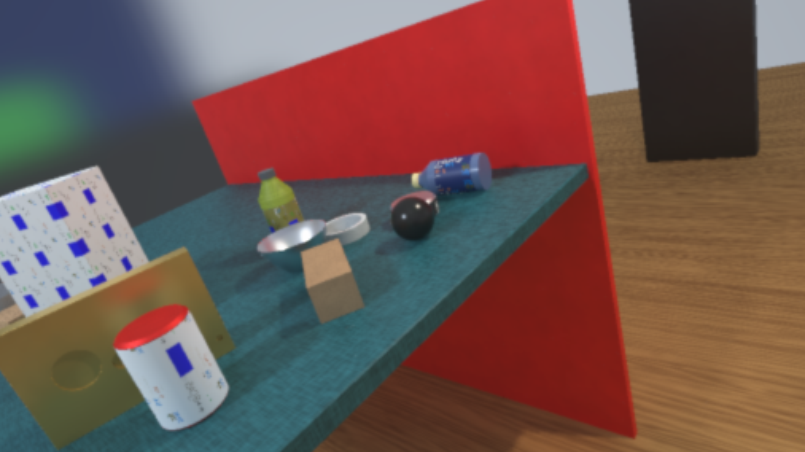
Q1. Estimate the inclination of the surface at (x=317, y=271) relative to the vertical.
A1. 90°

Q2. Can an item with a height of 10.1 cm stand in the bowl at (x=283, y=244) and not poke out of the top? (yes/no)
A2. no

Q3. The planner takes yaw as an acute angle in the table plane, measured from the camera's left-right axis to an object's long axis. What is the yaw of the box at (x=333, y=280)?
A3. 75°

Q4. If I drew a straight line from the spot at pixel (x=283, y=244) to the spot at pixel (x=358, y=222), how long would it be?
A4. 14.8 cm

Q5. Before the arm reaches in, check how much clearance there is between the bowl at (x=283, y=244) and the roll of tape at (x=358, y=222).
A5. 1.5 cm

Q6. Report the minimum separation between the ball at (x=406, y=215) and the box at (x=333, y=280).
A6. 8.7 cm

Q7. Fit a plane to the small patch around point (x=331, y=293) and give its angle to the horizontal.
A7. 90°

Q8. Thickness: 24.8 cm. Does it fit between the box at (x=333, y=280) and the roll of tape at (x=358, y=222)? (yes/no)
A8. no

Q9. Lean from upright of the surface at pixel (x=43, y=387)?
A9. 0°

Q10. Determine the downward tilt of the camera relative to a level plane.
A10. 20°

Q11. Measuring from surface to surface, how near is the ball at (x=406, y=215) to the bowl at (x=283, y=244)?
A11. 10.9 cm

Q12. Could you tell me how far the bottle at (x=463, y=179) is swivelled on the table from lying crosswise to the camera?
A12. 26°

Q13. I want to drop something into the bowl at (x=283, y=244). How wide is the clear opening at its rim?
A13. 11.6 cm

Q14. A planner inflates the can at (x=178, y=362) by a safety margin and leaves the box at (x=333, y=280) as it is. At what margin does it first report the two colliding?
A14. 12.9 cm

